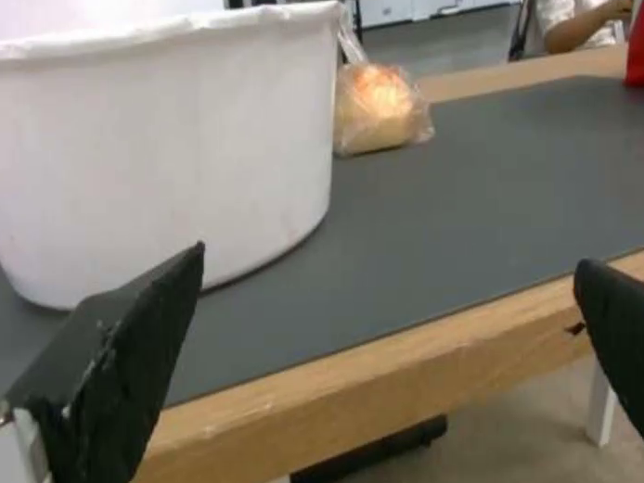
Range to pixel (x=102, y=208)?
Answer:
21 cm or so.
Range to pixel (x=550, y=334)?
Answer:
19 cm or so.
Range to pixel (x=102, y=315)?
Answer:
10 cm or so.
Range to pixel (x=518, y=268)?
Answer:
22 cm or so.
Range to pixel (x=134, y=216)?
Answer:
22 cm or so.
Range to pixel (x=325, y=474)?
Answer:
121 cm or so.
